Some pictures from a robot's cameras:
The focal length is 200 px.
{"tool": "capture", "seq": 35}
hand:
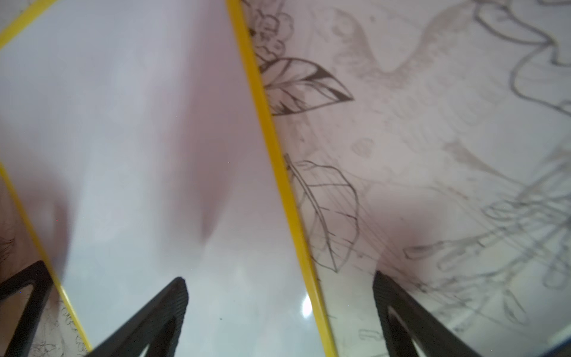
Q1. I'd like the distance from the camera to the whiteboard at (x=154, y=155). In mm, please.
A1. ~115 mm

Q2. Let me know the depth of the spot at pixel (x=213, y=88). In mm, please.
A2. ~97 mm

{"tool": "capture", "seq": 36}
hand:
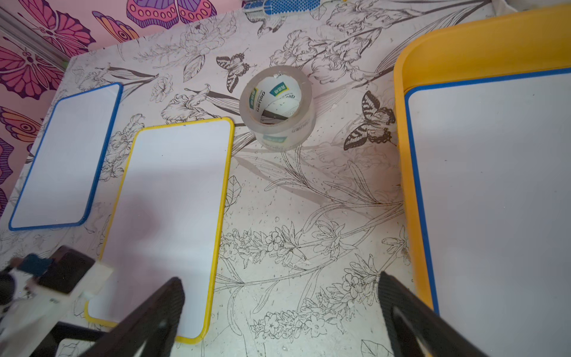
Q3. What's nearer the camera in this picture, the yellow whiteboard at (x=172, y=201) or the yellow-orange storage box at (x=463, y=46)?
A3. the yellow-orange storage box

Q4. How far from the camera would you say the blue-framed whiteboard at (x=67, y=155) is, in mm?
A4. ~433 mm

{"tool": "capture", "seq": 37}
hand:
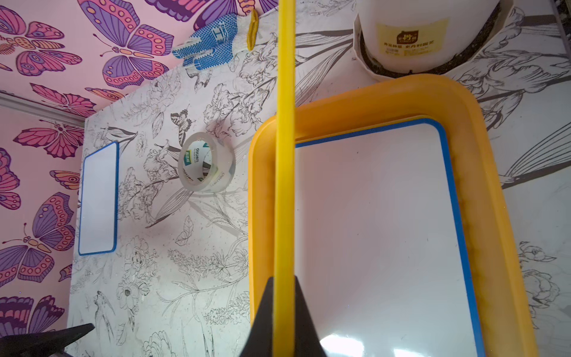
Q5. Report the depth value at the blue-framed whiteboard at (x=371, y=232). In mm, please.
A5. ~239 mm

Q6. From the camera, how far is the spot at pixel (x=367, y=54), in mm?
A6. ~290 mm

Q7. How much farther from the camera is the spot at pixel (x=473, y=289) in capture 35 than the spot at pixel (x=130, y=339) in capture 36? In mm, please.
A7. 23 mm

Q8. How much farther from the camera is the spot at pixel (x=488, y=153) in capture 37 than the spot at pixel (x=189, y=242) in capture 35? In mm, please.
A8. 44 mm

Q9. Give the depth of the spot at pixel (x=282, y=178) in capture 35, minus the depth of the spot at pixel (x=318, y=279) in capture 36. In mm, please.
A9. -135 mm

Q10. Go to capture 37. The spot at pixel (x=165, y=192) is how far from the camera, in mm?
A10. ~474 mm

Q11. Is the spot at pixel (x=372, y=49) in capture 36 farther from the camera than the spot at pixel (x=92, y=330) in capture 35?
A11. yes

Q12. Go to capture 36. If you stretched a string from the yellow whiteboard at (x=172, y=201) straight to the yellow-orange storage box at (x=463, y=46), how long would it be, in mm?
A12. ~420 mm

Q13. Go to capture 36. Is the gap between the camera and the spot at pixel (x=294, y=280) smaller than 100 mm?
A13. no

